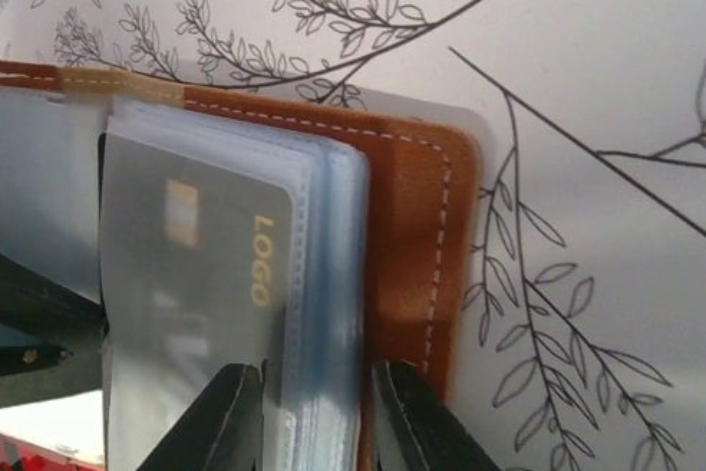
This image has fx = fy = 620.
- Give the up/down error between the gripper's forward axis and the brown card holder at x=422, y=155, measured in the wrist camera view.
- up: 3.6 centimeters
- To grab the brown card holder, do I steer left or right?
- right
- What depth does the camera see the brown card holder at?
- roughly 9.0 centimeters
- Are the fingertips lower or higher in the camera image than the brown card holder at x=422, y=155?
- lower
